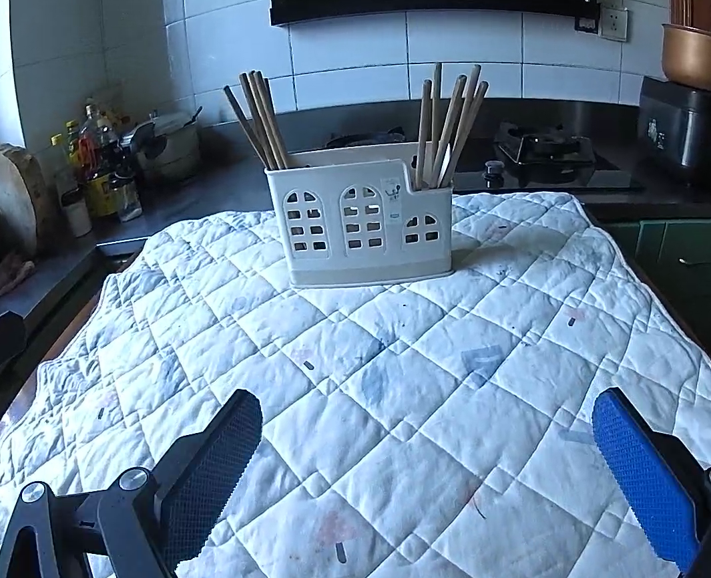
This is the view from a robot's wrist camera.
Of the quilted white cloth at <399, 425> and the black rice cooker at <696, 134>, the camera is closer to the quilted white cloth.
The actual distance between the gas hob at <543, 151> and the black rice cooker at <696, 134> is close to 37.2 cm.
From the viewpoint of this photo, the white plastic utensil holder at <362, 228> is 43.4 cm away.
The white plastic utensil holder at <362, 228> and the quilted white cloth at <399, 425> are 21.5 cm apart.
